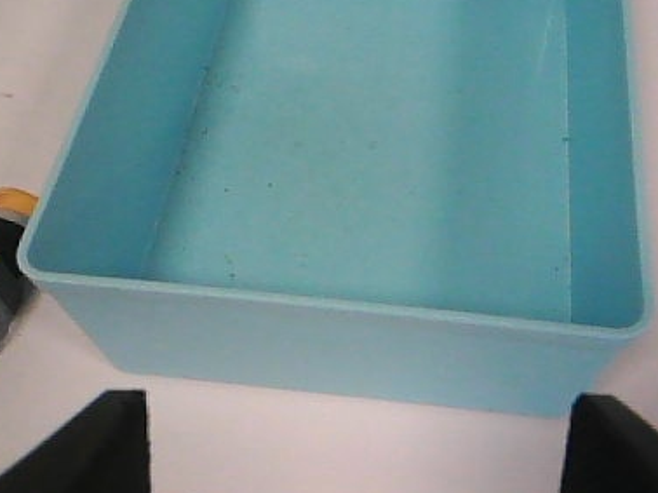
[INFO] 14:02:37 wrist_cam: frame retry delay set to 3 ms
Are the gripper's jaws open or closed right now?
They are open

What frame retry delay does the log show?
3 ms

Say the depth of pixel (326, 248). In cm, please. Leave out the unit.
44.4

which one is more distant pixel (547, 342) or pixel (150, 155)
pixel (150, 155)

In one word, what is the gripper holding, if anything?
Nothing

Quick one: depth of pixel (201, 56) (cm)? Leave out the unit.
51.0

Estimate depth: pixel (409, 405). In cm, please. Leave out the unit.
40.0

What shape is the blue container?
Rectangular with rounded corners

